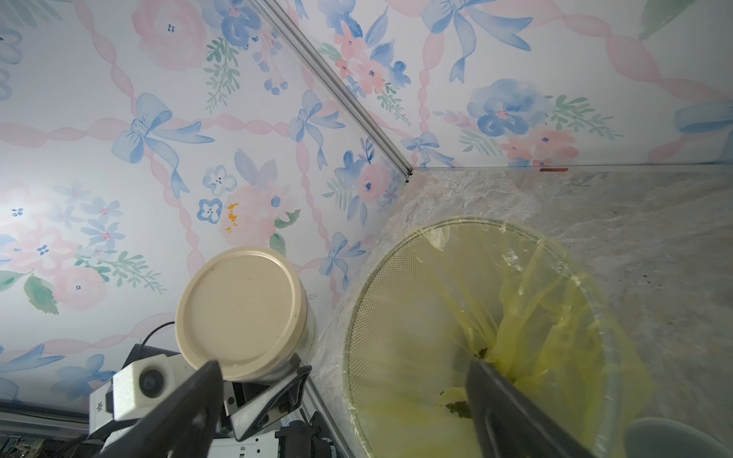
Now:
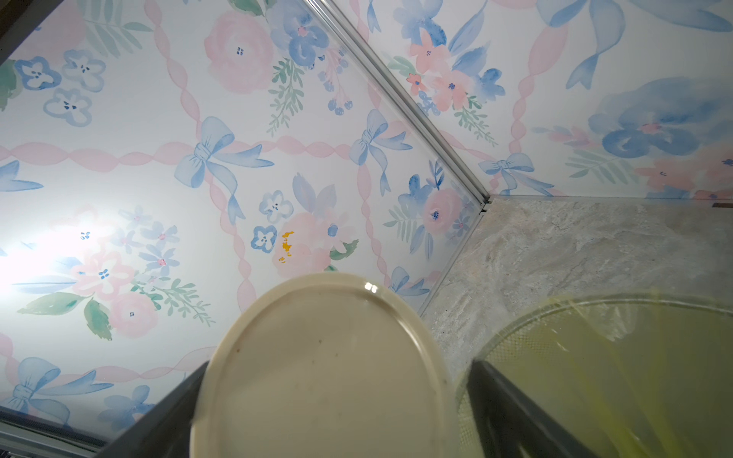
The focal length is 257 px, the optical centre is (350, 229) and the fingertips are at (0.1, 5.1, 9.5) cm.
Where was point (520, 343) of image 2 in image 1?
[397, 261]
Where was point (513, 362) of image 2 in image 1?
[394, 275]
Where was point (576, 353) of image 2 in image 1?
[426, 262]
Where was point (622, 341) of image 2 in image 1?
[444, 248]
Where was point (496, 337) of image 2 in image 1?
[383, 260]
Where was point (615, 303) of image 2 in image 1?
[441, 226]
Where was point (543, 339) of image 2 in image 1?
[410, 257]
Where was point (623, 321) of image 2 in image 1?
[444, 236]
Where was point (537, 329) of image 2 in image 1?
[405, 251]
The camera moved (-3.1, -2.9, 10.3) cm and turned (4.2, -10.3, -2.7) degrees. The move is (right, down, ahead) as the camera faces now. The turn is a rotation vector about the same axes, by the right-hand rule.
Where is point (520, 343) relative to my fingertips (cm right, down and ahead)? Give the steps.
Match in image 1: (397, 261)
Lens distortion: small
Without the rotation = (397, 261) rotated by (-4.2, 10.3, 2.7) degrees = (446, 286)
Parallax in x = 446 - 520 = -74 px
Pixels from centre = 446 - 350 = 96 px
Depth = (focal length × move right - pixels from centre × move ahead) / parallax = (257 × (-3.1) - 96 × 10.3) / (-74) = (-796.7 - 988.8) / (-74) = -1785.5 / (-74) = 24.1 cm
Right of the camera ≈ 16.0 cm
Down from the camera ≈ 10.1 cm
From the fingertips = (right, down, depth) - fingertips = (16.0, 10.1, 24.1) - (0.1, 5.1, 9.5) = (15.9, 5.0, 14.6) cm
Would closing now pinch that exact spot? no
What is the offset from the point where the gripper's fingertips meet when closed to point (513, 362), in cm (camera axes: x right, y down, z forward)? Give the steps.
Match in image 1: (394, 275)
Lens distortion: small
Without the rotation = (394, 275) rotated by (-4.2, 10.3, 2.7) degrees = (442, 301)
Parallax in x = 442 - 513 = -71 px
Pixels from centre = 442 - 350 = 92 px
Depth = (focal length × move right - pixels from centre × move ahead) / parallax = (257 × (-3.1) - 92 × 10.3) / (-71) = (-796.7 - 947.6) / (-71) = -1744.3 / (-71) = 24.6 cm
Right of the camera ≈ 15.7 cm
Down from the camera ≈ 11.9 cm
From the fingertips = (right, down, depth) - fingertips = (15.7, 11.9, 24.6) - (0.1, 5.1, 9.5) = (15.6, 6.8, 15.1) cm
Would closing now pinch that exact spot? no
